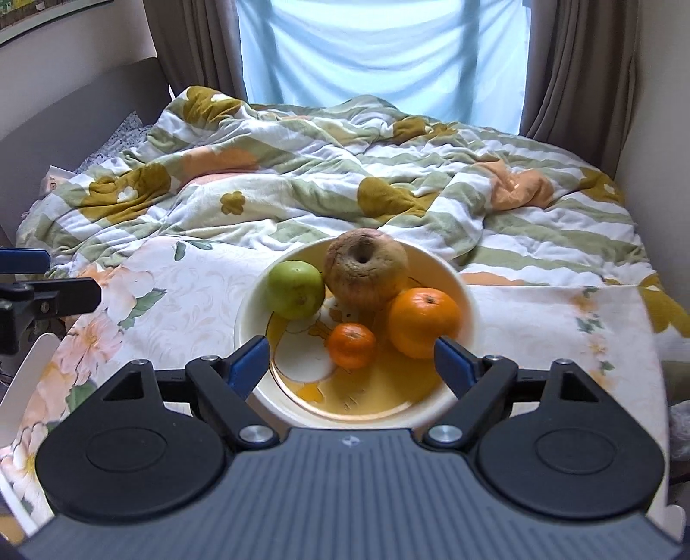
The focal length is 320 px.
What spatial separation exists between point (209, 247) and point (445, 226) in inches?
15.49

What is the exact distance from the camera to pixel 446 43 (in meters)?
1.053

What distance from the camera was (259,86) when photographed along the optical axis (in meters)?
1.377

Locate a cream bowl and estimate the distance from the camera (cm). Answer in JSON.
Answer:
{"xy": [250, 319], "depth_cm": 26.1}

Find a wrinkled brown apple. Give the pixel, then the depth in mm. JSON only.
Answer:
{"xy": [365, 269], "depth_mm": 249}

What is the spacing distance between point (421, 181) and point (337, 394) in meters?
0.665

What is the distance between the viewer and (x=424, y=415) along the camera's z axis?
188 millimetres

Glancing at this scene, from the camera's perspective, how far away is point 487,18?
915mm

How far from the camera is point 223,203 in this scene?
0.710 metres

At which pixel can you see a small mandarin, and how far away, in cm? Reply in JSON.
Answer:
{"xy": [352, 346], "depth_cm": 23.1}

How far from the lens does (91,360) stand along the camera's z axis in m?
0.254

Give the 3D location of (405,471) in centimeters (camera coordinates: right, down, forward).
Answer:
(1.0, 3.6, 4.7)

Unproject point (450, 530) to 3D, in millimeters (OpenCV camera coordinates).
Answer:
(15, 38, 33)

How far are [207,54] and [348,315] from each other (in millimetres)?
1450

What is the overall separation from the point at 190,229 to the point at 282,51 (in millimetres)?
1085

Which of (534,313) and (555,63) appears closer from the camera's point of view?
(534,313)

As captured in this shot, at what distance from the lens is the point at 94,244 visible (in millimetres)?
677

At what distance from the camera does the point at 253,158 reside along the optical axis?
0.835 m

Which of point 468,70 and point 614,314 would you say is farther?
point 468,70

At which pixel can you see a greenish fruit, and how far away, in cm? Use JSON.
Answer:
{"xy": [295, 290], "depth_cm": 25.8}
